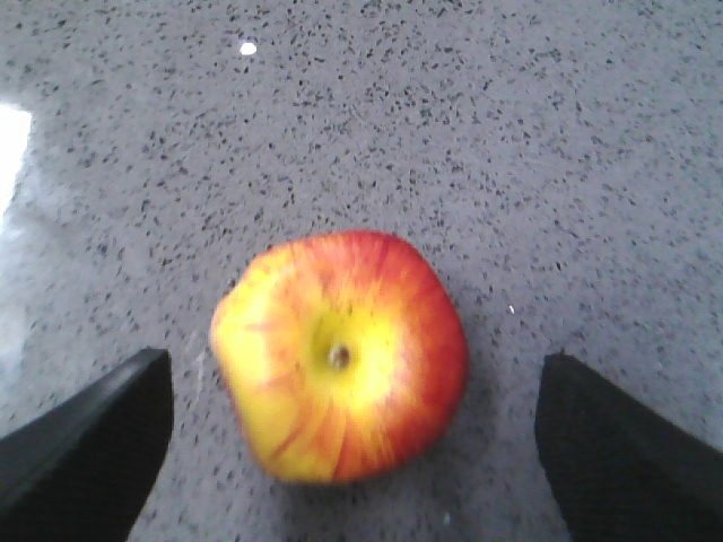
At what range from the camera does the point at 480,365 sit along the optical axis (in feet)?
0.69

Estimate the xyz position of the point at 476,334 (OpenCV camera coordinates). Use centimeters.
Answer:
(4.3, 3.2, 21.1)

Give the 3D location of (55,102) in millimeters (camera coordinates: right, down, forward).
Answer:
(-110, -53, 203)

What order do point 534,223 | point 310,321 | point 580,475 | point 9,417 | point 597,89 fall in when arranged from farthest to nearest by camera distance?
point 597,89, point 534,223, point 9,417, point 310,321, point 580,475

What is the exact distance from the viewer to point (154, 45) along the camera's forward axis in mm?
214

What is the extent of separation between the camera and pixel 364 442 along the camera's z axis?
135 millimetres

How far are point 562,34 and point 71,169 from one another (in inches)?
8.19

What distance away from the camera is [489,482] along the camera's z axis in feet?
0.66

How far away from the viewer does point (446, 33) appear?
23.6 cm

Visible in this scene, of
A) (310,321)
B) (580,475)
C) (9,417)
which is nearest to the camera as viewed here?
(580,475)

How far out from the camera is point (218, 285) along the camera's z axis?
19.9cm

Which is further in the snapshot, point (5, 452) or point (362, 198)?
point (362, 198)

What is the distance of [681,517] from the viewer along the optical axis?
0.221 feet

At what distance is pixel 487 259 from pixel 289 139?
8.9 centimetres

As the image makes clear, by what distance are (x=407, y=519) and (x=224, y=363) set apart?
0.10 meters

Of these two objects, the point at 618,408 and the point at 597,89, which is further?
the point at 597,89

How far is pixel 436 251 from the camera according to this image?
0.694ft

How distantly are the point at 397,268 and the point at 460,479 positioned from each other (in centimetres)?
9.9

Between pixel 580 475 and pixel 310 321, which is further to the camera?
pixel 310 321

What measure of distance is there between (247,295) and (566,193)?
14.5 cm

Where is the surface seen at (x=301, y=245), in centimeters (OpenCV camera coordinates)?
(-1.6, -0.1, 14.5)

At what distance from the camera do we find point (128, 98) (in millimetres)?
208

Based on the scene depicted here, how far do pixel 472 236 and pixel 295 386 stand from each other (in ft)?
0.35
